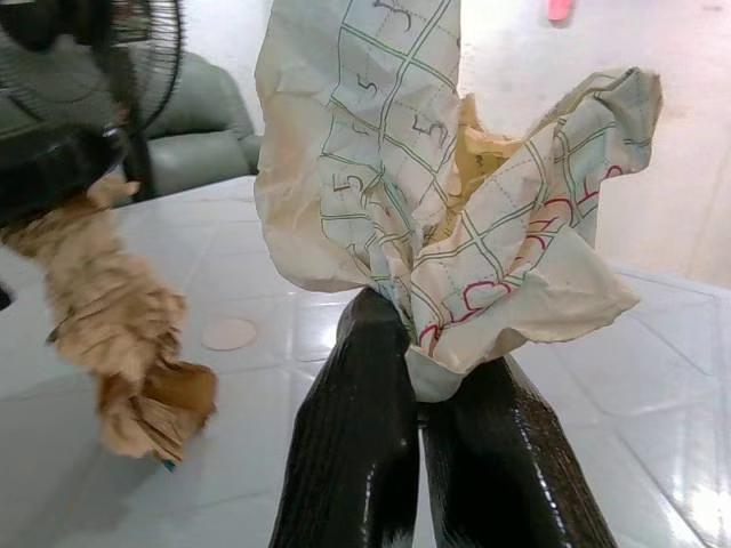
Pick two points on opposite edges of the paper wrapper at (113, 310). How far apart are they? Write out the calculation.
Physical size ≈ 14.8 cm
Endpoints: (64, 203), (181, 457)
Size in pixels = sqrt((181 - 64)^2 + (457 - 203)^2) = 280 px
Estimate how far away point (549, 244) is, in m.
0.068
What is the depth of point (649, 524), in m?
0.246
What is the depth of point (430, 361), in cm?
6.5
